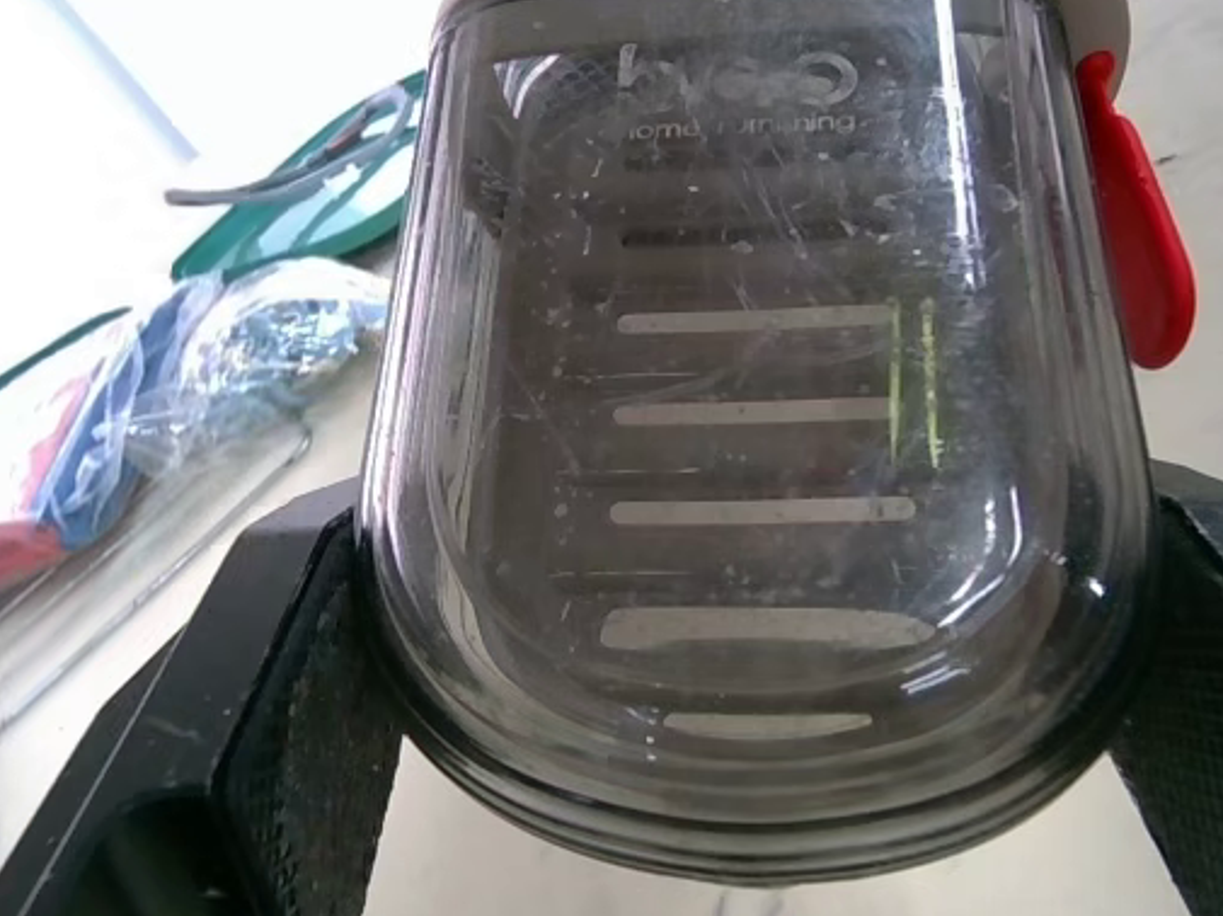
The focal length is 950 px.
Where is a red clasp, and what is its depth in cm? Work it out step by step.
Pixel: (1134, 221)
Edge pixels: (1103, 51), (1171, 361)
Span in pixels = √((1171 − 1103)² + (361 − 51)²) = 317 px
Actual span ≈ 3.2 cm
Depth = focal length × actual span ÷ span in pixels = 950 × 3.2 ÷ 317 = 9.6 cm
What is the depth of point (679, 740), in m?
0.068
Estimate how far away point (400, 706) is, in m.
0.077
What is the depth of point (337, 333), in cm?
36.1
